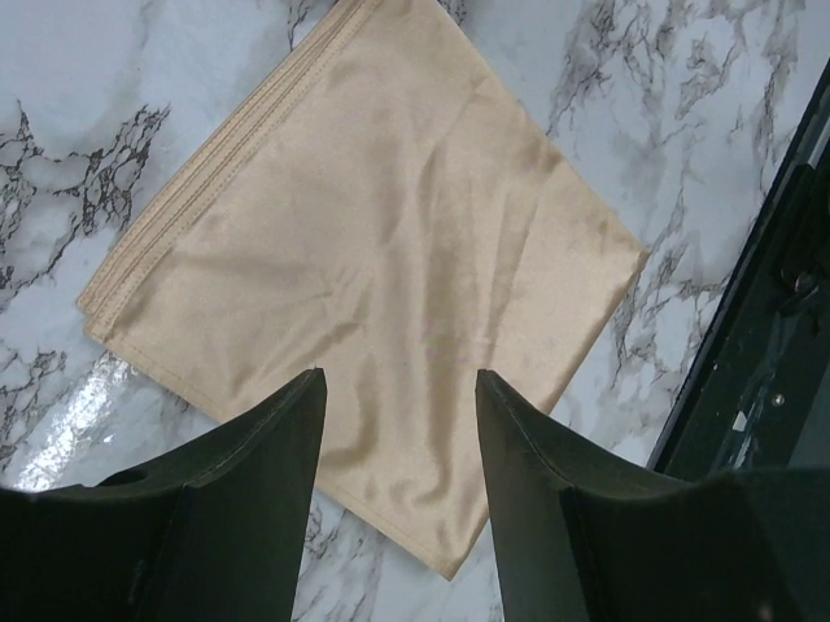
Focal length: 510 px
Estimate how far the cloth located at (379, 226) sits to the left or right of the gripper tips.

Left: 0.6 in

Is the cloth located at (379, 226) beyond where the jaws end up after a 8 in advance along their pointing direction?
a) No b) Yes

a)

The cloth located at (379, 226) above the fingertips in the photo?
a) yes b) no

a)

